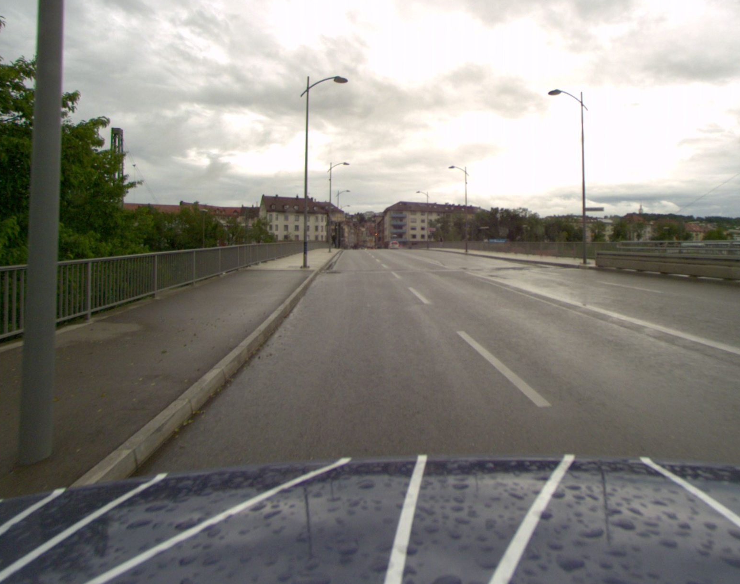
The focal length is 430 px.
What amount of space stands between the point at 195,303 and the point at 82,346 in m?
3.72

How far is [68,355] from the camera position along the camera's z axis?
6352 millimetres

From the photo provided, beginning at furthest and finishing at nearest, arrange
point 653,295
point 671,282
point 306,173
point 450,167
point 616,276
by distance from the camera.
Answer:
point 450,167
point 306,173
point 616,276
point 671,282
point 653,295

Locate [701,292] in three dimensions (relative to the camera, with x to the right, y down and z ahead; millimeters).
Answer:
(9060, 44, 10905)

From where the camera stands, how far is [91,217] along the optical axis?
17.4m

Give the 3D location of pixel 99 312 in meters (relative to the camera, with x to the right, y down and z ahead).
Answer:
(-4.64, 0.29, 8.35)

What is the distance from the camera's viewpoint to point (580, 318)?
7916 millimetres

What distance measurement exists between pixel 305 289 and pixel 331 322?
4.73 meters

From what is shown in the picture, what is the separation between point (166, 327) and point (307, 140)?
525 inches

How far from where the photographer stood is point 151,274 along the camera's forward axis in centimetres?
1030

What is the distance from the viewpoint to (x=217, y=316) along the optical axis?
9.01 m

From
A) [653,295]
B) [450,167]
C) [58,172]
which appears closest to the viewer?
[58,172]

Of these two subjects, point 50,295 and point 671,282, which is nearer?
point 50,295

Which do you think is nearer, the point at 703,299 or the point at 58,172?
the point at 58,172

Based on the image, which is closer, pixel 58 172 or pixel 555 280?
pixel 58 172

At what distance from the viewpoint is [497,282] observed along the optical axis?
14272mm

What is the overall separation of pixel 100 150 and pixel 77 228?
1034 cm

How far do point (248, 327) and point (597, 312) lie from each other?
6843 millimetres

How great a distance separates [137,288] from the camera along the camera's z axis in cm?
971

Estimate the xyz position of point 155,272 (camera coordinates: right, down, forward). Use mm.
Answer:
(-4722, -498, 10498)

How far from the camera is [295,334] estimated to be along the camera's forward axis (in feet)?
26.4

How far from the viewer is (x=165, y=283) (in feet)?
36.2

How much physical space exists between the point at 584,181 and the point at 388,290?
42.9 ft
